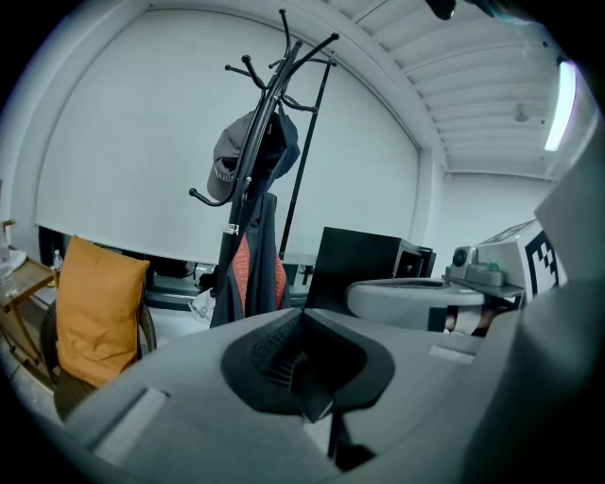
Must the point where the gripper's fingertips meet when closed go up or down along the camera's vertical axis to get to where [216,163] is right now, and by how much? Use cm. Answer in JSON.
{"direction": "up", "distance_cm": 24.7}

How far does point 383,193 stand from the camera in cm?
116.6

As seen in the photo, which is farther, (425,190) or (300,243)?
(425,190)

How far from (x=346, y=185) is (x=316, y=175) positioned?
250 millimetres

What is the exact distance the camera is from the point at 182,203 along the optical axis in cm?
52.0

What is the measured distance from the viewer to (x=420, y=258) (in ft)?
1.808

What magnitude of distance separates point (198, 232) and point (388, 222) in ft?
4.998

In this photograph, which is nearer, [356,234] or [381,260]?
[381,260]

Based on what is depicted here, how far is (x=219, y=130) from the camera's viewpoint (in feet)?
1.728

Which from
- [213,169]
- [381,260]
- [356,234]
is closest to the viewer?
[213,169]

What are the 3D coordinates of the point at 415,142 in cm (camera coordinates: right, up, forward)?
(157.7, 137.4, 144.7)

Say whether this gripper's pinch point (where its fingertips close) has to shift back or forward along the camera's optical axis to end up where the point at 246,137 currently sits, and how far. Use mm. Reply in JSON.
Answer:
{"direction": "forward", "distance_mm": 187}

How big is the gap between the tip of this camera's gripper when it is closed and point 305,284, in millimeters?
1478

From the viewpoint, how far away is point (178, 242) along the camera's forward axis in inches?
20.99

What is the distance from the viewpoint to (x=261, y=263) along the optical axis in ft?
0.669

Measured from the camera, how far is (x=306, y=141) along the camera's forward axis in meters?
0.752

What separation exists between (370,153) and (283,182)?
820mm

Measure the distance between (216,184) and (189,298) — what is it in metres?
0.778

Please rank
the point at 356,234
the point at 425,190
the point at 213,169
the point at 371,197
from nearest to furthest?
1. the point at 213,169
2. the point at 356,234
3. the point at 371,197
4. the point at 425,190

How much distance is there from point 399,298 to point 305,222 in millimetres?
768

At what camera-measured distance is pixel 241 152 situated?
30.1 cm

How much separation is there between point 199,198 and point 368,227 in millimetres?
1134

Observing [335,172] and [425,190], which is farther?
[425,190]

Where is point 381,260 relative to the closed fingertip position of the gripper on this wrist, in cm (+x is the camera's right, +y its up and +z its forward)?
(24.5, -1.2, 31.3)

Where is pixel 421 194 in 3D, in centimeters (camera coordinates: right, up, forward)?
(163.5, 63.6, 158.7)

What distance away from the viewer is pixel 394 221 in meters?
1.351

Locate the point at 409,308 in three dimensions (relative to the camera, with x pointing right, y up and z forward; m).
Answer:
(0.073, -0.046, 0.078)
